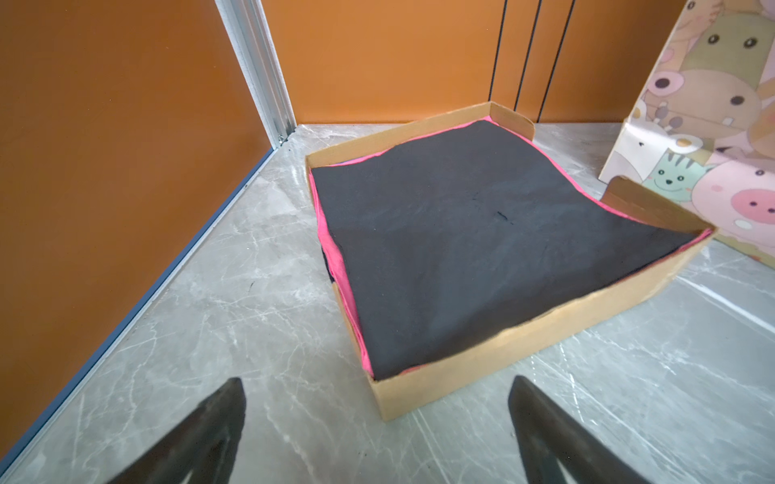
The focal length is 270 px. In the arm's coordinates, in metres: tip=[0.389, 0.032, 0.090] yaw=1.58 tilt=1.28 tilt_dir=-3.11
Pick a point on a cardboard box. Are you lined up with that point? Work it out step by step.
Cardboard box: at (413, 389)
Going straight down, the gripper lands at: (391, 444)
Error right in the image: about 0.013 m
Error up in the image: about 0.014 m
Image right, in the arm's axes = (cos(yaw), sin(yaw)) = (cos(1.58), sin(1.58)) = (-0.009, 1.000)
Image up, in the arm's axes = (-sin(yaw), cos(yaw)) = (-1.000, -0.009)
Move = error right * image right + error up * image up = 0.013 * (-0.009, 1.000) + 0.014 * (-1.000, -0.009) = (-0.014, 0.013) m
New position = tip + move = (0.389, 0.032) + (-0.014, 0.013) = (0.375, 0.045) m
Length of the move = sqrt((-0.014)^2 + 0.013^2) = 0.019 m
Lined up (within 0.02 m)? 0.019 < 0.02, so yes
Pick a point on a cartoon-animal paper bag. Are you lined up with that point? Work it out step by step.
Cartoon-animal paper bag: at (695, 143)
Going straight down, the gripper lands at: (391, 444)
Error right in the image: about 0.244 m
Error up in the image: about 0.164 m
Image right, in the arm's axes = (cos(yaw), sin(yaw)) = (cos(1.58), sin(1.58)) = (-0.009, 1.000)
Image up, in the arm's axes = (-sin(yaw), cos(yaw)) = (-1.000, -0.009)
Move = error right * image right + error up * image up = 0.244 * (-0.009, 1.000) + 0.164 * (-1.000, -0.009) = (-0.166, 0.243) m
New position = tip + move = (0.389, 0.032) + (-0.166, 0.243) = (0.223, 0.275) m
Length of the move = sqrt((-0.166)^2 + 0.243^2) = 0.294 m
Lined up (within 0.02 m)? 0.294 >= 0.02, so no
